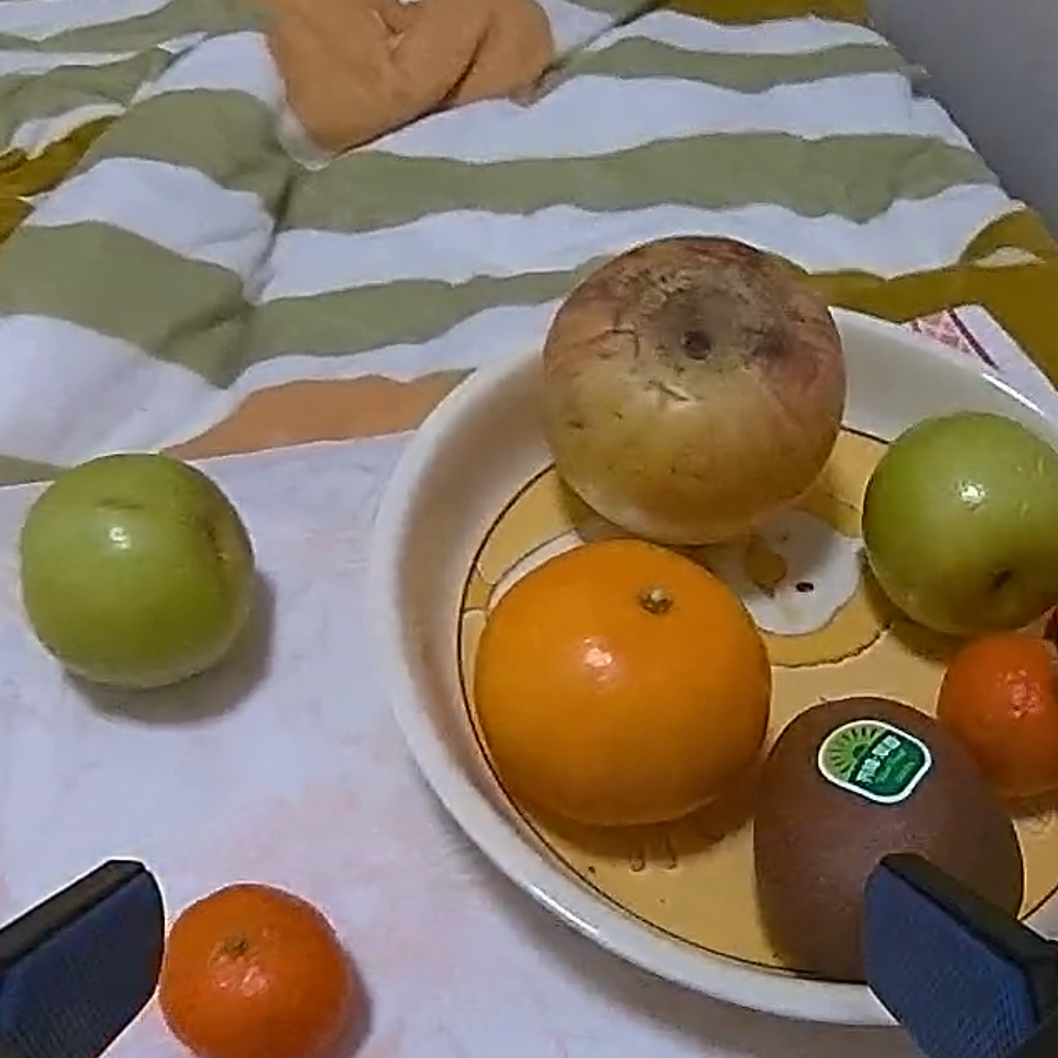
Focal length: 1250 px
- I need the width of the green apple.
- I'd put it at 52 mm.
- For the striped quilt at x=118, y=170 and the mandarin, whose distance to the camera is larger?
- The striped quilt is farther.
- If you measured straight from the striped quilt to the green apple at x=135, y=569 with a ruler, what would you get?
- Around 481 mm, point to point.
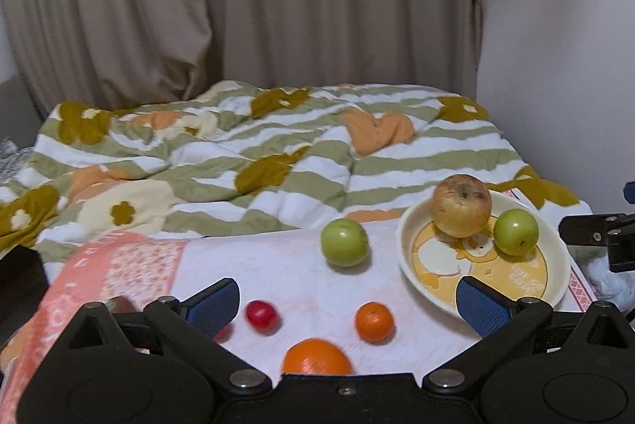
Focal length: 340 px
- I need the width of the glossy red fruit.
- I'd put it at 33 mm.
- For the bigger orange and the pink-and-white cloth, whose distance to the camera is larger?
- The pink-and-white cloth is farther.
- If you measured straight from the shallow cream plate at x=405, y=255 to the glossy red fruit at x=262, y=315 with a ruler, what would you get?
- Around 154 mm, point to point.
